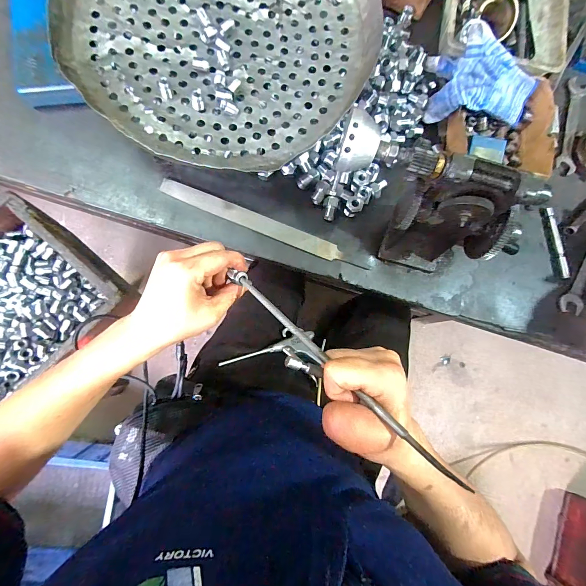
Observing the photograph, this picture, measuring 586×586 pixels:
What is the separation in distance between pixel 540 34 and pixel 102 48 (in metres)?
0.62

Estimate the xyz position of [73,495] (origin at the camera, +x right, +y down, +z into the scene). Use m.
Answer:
(-0.612, 0.563, 0.876)

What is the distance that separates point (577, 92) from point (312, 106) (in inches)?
18.20

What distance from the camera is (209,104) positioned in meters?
0.40

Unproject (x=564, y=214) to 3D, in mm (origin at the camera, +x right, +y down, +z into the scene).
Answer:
(410, -119, 475)

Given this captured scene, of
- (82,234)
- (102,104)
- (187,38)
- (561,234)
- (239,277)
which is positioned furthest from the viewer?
(82,234)

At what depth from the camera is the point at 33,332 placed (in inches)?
17.66

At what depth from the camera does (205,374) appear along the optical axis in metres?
0.52

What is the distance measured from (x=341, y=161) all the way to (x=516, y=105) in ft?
1.19

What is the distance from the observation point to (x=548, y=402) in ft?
3.45

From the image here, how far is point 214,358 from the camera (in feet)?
1.76

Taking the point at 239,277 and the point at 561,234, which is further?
the point at 561,234

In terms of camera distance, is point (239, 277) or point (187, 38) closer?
point (239, 277)

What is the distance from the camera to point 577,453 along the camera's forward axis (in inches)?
40.26

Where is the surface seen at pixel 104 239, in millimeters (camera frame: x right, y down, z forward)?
(-597, -168, 994)

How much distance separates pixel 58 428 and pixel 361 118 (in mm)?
373

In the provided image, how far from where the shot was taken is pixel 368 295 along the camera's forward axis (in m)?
0.62

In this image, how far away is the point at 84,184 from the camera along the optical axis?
424mm

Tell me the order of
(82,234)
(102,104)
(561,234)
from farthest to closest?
(82,234), (561,234), (102,104)

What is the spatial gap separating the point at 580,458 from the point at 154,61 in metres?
1.52

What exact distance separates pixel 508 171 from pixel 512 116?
24.2 cm

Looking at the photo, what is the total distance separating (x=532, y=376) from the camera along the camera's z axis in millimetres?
1054

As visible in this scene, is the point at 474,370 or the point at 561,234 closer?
the point at 561,234
